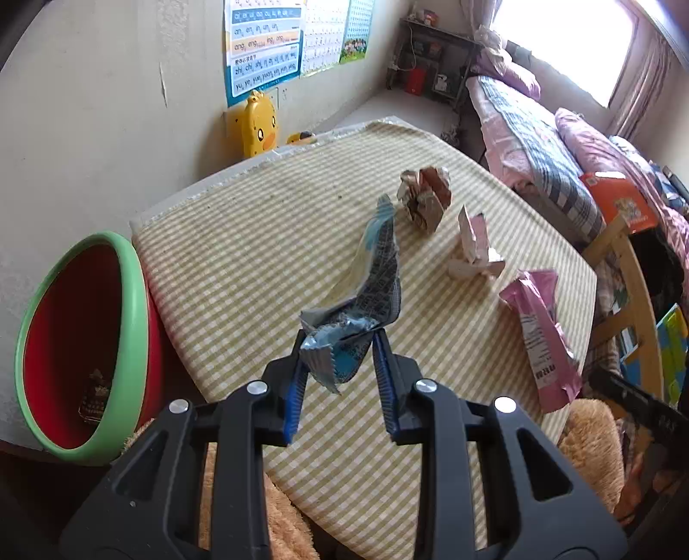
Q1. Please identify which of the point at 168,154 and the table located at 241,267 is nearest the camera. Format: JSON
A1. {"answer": "table located at 241,267"}

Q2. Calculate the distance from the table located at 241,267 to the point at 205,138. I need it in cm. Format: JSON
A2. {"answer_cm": 52.5}

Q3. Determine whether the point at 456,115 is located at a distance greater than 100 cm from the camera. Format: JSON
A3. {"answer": true}

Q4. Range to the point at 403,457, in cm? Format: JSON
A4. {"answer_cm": 16.7}

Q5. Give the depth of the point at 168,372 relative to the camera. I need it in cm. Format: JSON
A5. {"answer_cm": 19.0}

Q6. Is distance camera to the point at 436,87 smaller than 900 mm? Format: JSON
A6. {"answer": false}

